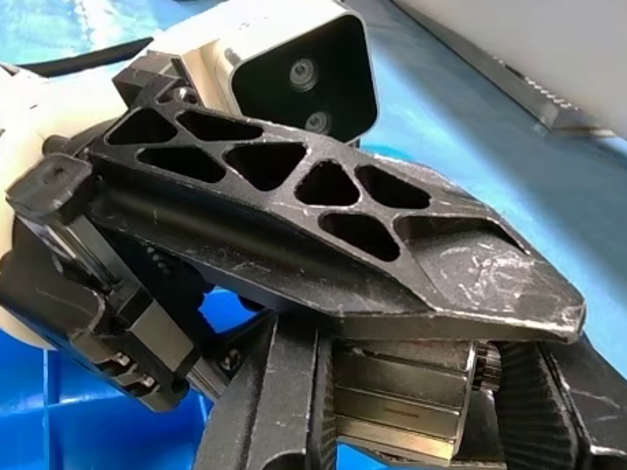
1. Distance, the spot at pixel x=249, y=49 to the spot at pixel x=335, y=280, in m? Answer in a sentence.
A string stretched from the spot at pixel x=249, y=49 to the spot at pixel x=335, y=280 would measure 0.071 m.
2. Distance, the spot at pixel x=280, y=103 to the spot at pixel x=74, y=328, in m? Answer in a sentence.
A string stretched from the spot at pixel x=280, y=103 to the spot at pixel x=74, y=328 would measure 0.071 m.
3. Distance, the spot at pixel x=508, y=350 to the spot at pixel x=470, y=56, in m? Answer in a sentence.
A string stretched from the spot at pixel x=508, y=350 to the spot at pixel x=470, y=56 would measure 0.762 m.
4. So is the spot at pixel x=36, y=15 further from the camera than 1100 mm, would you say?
No.
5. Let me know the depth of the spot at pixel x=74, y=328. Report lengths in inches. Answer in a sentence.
Seen from the camera, the spot at pixel x=74, y=328 lies at a depth of 3.7 in.
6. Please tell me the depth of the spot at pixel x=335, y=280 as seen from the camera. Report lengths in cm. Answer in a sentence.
The z-distance from the camera to the spot at pixel x=335, y=280 is 7.4 cm.
